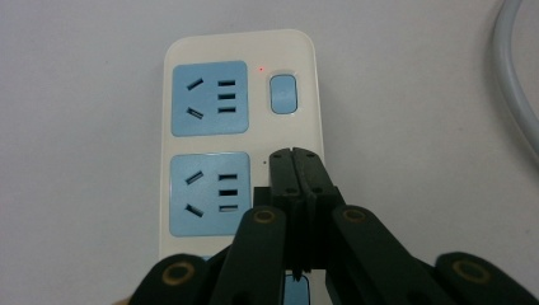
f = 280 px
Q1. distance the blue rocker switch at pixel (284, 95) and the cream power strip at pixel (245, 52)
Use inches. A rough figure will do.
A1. Around 1 inch.

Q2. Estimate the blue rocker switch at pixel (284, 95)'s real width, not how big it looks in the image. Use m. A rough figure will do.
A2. Around 0.01 meters.

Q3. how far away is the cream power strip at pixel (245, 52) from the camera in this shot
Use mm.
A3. Around 126 millimeters.

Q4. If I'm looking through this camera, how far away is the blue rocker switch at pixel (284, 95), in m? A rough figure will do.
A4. Around 0.12 meters.

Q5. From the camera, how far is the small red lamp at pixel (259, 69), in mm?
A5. Around 124 millimeters.

